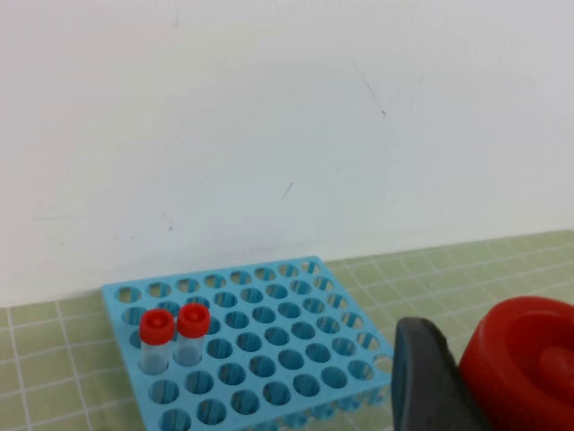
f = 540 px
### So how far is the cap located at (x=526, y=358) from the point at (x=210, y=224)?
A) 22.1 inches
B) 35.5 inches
A

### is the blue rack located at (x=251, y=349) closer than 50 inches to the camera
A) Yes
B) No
A

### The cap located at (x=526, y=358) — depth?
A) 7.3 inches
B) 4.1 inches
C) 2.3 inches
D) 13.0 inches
B

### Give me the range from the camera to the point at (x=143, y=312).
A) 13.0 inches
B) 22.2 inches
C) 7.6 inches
B

